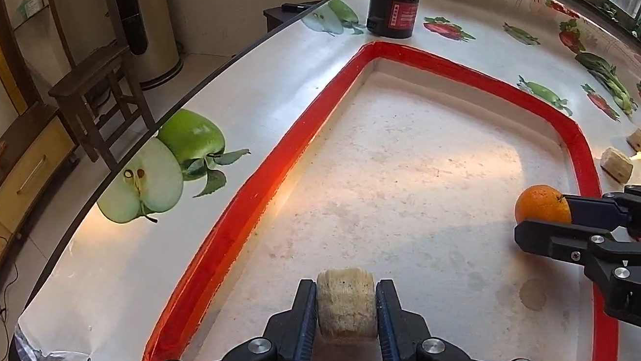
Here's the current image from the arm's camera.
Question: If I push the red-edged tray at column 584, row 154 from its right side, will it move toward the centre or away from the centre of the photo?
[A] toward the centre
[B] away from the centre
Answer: [A] toward the centre

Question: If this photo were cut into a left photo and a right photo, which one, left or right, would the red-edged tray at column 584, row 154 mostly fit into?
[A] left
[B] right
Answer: [B] right

